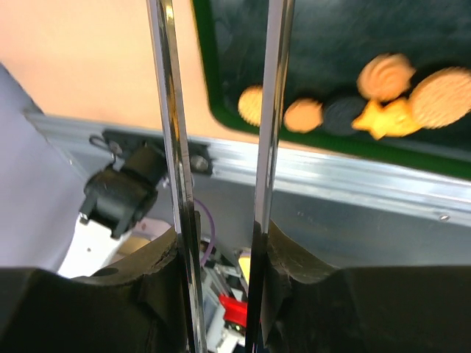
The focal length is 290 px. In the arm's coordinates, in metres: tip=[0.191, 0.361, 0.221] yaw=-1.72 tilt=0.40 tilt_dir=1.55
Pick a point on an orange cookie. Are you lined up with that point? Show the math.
Orange cookie: pixel (440, 99)
Going straight down, the gripper lands at: (312, 42)
Gap right in the picture ≈ 0.113 m
Gap up in the picture ≈ -0.018 m
Picture right, in the arm's axes = (cos(yaw), sin(yaw)) = (cos(-1.72), sin(-1.72)) = (-0.149, -0.989)
Picture up, in the arm's axes = (-sin(yaw), cos(yaw)) = (0.989, -0.149)
Move = gap right * picture right + gap up * picture up = 0.113 * (-0.149, -0.989) + (-0.018) * (0.989, -0.149) = (-0.035, -0.109) m
Goal = tip + move = (0.191, 0.361) + (-0.035, -0.109) = (0.156, 0.252) m
Distance to move = sqrt((-0.035)^2 + (-0.109)^2) = 0.114 m
Lined up (within 0.02 m)? 0.114 >= 0.02, so no
